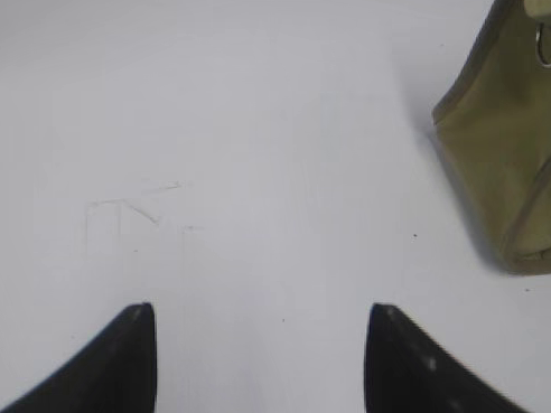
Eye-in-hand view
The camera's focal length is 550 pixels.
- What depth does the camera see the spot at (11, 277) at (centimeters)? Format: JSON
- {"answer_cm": 35.4}
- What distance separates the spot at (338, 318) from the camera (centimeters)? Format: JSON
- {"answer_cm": 33.9}
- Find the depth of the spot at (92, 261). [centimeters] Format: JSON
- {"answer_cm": 36.2}
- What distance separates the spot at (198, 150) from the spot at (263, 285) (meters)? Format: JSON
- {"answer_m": 0.132}
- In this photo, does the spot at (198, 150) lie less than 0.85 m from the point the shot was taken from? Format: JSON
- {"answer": true}
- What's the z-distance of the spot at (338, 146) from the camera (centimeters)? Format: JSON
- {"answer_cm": 43.3}
